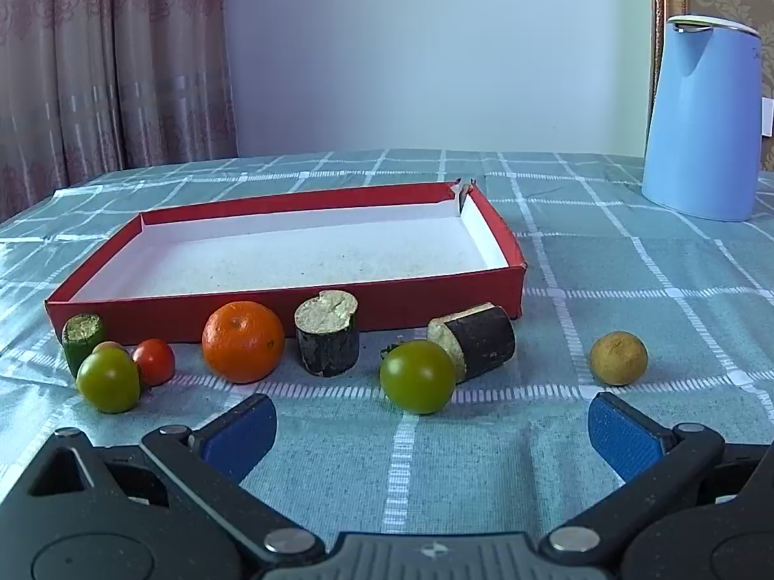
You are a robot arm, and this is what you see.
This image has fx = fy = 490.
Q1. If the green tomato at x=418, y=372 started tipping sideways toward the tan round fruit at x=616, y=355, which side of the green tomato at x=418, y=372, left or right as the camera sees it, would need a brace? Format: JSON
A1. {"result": "right"}

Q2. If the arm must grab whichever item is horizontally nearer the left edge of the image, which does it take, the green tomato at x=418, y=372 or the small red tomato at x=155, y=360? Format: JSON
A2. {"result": "the small red tomato"}

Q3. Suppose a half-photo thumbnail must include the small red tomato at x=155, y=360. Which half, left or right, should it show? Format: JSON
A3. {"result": "left"}

